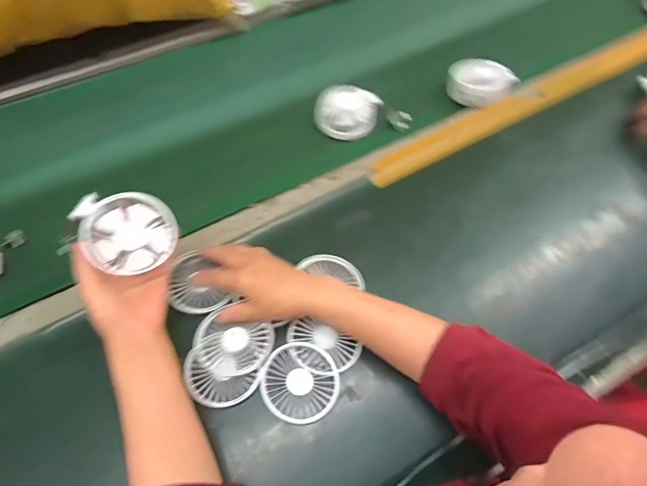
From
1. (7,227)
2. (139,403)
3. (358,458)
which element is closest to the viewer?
(139,403)

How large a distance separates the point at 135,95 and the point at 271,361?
50.9cm

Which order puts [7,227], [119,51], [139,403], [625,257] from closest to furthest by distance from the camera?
[139,403], [7,227], [625,257], [119,51]

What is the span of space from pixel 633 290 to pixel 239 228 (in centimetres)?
53.1

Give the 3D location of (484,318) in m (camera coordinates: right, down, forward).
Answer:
(0.216, 0.104, 0.534)

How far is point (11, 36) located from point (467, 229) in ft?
2.65

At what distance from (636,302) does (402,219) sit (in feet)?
1.04

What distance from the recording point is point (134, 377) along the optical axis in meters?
0.36

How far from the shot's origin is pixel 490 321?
0.53m

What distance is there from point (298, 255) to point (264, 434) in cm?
22.6

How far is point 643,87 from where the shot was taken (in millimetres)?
691

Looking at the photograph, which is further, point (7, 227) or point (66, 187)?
point (66, 187)

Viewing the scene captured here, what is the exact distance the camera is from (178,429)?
1.170ft

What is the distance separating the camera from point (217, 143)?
71.9 centimetres

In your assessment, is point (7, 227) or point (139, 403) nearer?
point (139, 403)

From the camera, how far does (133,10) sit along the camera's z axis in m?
0.69

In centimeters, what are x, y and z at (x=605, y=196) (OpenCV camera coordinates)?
(42.1, -6.7, 61.7)

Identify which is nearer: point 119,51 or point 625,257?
point 625,257

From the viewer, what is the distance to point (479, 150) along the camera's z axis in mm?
623

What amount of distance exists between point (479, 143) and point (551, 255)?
199 mm

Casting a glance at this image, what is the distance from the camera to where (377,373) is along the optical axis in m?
0.46

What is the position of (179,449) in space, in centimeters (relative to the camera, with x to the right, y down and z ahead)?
(-13.7, 19.6, 34.7)

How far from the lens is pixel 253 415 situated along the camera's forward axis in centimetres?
42.7
